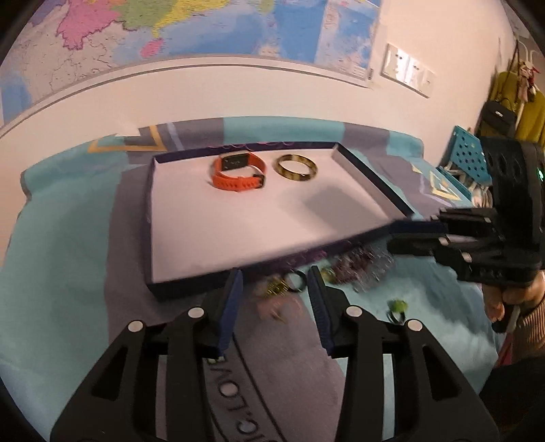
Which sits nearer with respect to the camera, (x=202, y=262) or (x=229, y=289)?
(x=229, y=289)

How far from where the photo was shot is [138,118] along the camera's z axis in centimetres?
25.6

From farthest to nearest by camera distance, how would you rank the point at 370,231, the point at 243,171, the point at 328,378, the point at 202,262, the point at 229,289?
the point at 243,171
the point at 370,231
the point at 202,262
the point at 328,378
the point at 229,289

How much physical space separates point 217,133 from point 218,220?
18.1 centimetres

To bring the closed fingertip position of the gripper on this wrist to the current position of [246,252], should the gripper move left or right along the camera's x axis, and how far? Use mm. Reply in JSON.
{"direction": "left", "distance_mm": 25}

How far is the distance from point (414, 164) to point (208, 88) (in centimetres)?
49.7

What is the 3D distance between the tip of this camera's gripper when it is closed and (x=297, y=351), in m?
0.066

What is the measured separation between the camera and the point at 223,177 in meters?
0.236

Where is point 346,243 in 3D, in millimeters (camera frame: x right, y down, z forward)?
(67, 22, 188)

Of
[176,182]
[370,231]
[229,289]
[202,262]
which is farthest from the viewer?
[176,182]

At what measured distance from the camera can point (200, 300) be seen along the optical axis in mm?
150

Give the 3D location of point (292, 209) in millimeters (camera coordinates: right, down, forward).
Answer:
(21, -12, 239)

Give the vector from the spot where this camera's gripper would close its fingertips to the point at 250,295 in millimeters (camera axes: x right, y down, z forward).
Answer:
(-19, 27, 31)

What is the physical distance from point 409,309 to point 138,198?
12.77 inches

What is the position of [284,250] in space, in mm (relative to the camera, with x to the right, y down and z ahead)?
(9, 29, 197)

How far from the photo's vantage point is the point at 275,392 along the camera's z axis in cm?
10.8

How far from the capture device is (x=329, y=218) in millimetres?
239

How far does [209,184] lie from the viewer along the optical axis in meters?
0.247

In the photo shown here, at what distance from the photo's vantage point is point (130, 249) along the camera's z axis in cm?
16.6

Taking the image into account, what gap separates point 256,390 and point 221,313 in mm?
84

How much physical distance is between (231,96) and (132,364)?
359mm

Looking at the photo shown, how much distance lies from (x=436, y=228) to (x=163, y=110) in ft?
1.284

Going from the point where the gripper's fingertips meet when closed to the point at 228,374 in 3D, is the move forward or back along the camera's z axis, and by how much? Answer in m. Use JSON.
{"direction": "back", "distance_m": 0.018}

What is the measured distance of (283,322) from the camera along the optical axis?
149 mm

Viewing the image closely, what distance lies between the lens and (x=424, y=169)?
433 millimetres

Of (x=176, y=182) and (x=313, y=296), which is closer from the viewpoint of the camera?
(x=313, y=296)
